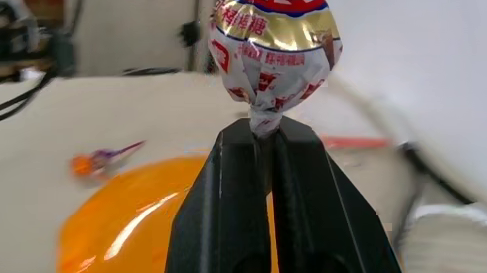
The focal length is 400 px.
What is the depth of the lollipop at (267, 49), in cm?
8.5
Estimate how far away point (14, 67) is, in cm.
27.8
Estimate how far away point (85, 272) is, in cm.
15.1
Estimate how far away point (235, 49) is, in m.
0.08
